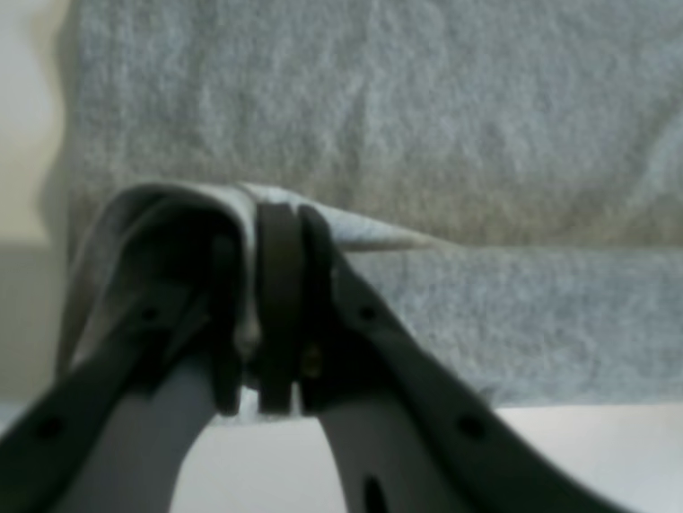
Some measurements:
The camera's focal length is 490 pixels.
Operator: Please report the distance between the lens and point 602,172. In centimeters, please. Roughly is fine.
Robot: 26cm
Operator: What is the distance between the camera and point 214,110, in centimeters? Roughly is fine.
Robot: 21cm
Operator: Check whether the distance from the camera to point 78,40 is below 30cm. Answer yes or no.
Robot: yes
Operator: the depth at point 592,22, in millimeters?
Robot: 284mm
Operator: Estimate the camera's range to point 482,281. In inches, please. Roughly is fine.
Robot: 7in
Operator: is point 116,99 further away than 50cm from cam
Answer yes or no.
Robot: no
